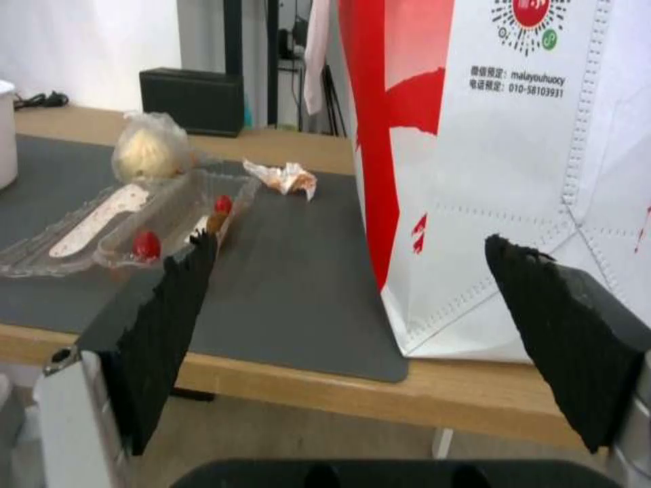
Q1. how far is pixel column 72, row 282 from pixel column 616, row 28 in real life
A1. ~450 mm

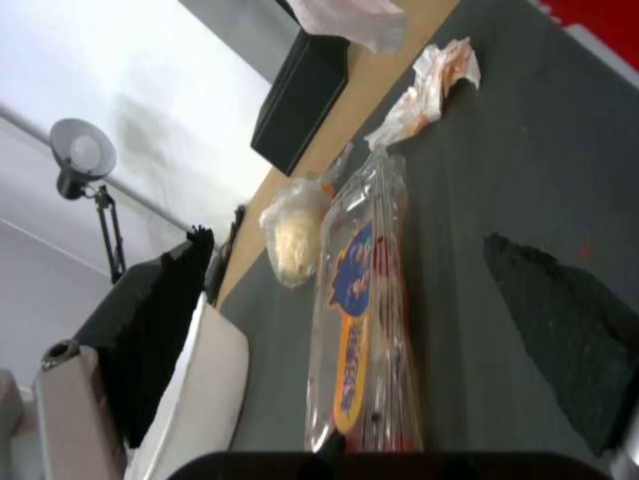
Q2. how far is pixel column 463, row 245 from pixel column 42, row 337 in real life
A2. ~1333 mm

